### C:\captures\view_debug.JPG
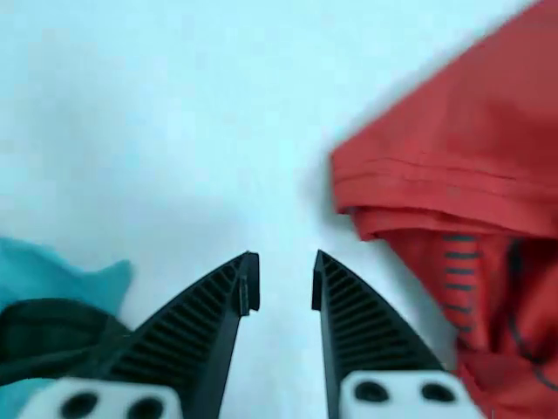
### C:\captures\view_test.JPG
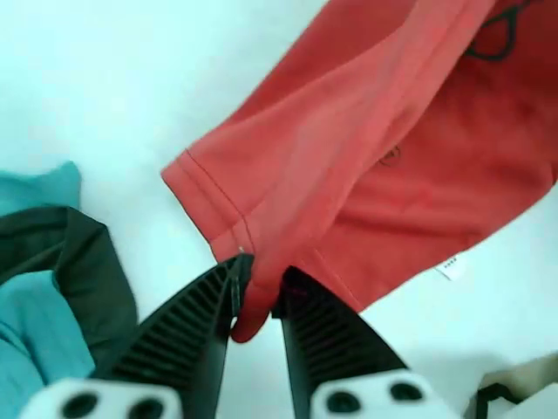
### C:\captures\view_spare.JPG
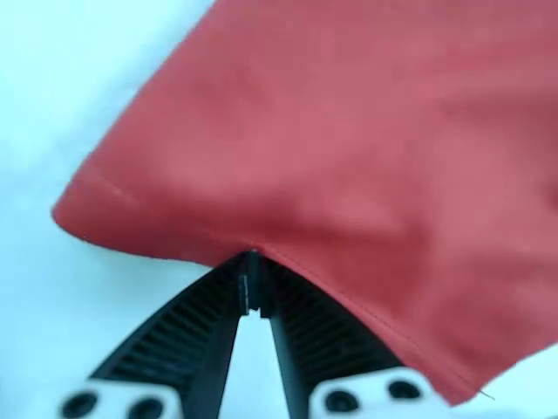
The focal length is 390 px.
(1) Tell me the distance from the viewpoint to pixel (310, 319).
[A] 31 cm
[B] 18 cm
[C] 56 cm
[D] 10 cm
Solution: D
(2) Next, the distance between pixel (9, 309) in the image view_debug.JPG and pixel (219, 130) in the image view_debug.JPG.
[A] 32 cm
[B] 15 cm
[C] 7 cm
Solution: B
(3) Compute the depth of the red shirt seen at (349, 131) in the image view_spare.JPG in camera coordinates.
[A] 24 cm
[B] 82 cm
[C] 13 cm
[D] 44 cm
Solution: C
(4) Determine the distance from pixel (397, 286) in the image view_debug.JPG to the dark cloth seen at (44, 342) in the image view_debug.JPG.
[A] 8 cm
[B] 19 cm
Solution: B
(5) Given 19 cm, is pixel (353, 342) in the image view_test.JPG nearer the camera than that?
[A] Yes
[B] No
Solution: A
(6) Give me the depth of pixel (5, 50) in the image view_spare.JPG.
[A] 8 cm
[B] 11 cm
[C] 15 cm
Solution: B
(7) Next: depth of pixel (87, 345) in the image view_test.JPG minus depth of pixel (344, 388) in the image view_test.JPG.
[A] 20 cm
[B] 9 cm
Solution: A
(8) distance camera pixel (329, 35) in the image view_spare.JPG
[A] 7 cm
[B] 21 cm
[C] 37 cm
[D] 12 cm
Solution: D
